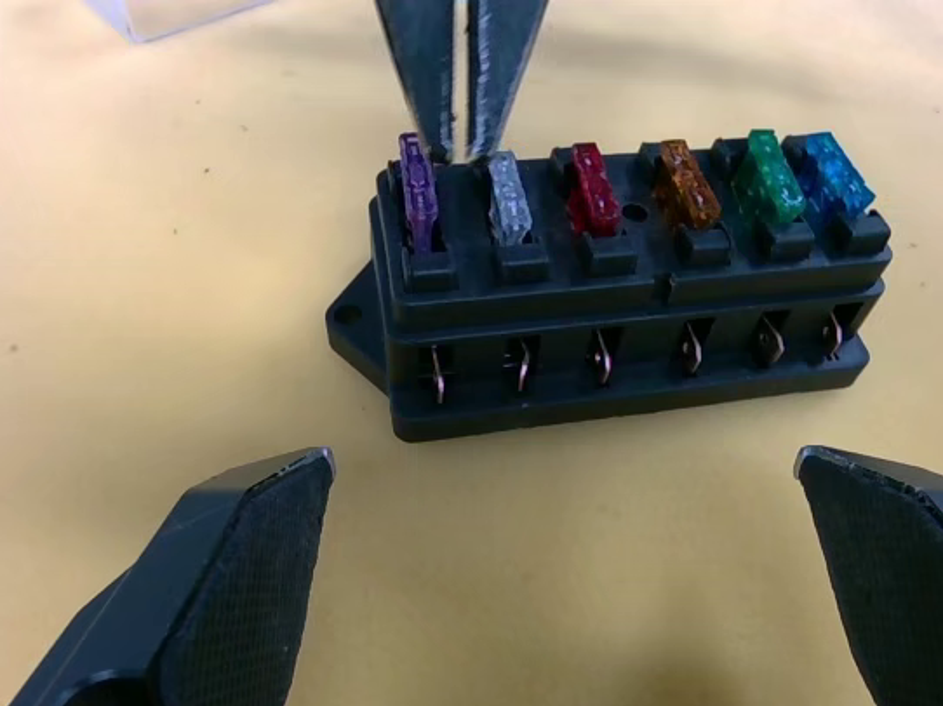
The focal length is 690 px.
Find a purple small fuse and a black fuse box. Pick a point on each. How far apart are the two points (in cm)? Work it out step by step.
Purple small fuse: pixel (421, 207), depth ~ 11.3 cm
Black fuse box: pixel (564, 326), depth ~ 11.6 cm
Offset in the image plane ~ 3.0 cm
Depth offset = 11.6 - 11.3 = 0.3 cm
Total distance = sqrt(offset in the image plane**2 + depth offset**2) = sqrt(3.0**2 + 0.3**2) = 3.0 cm
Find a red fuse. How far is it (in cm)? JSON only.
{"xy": [592, 204], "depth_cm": 11.6}
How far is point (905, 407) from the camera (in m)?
0.14
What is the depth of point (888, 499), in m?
0.08
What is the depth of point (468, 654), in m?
0.10
